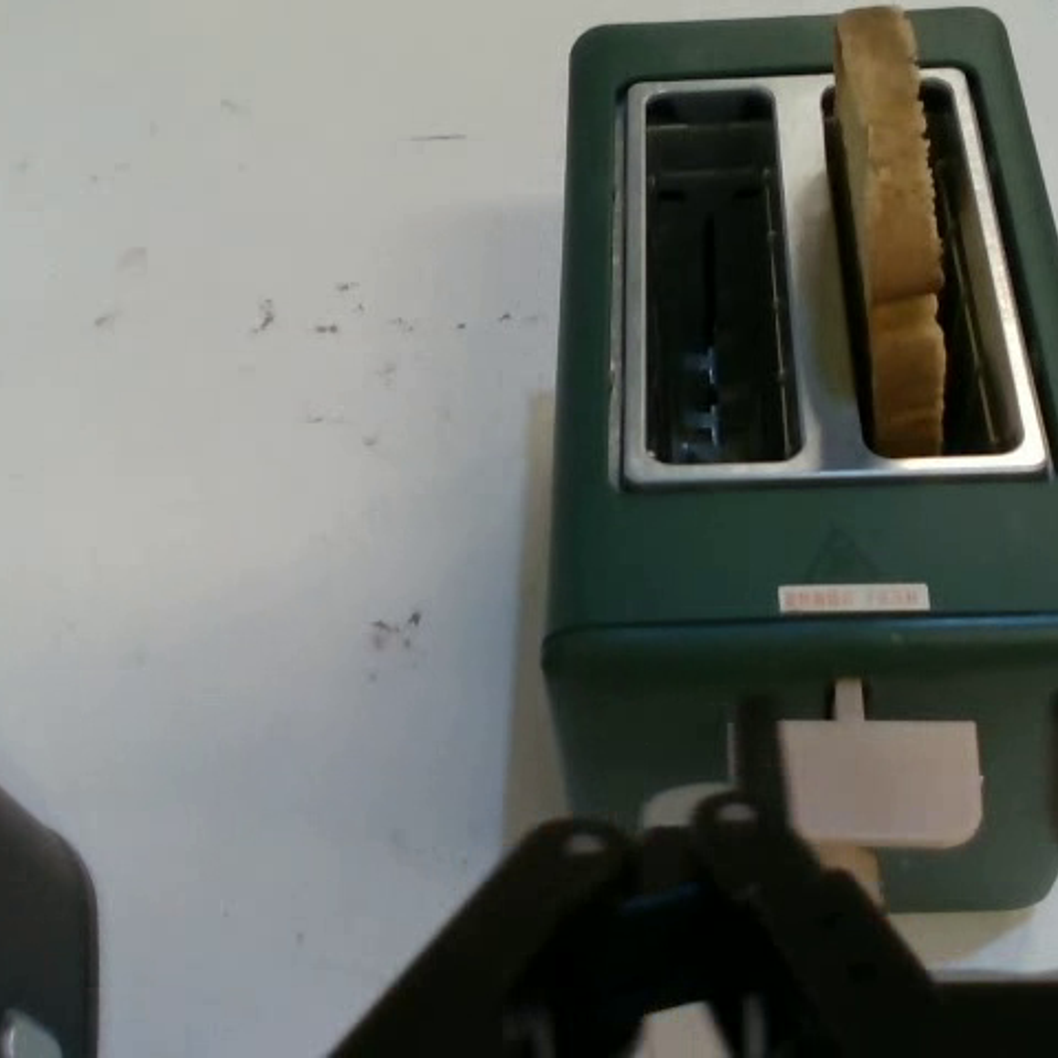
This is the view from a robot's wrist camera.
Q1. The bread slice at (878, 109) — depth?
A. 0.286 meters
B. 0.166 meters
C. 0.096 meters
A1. A.

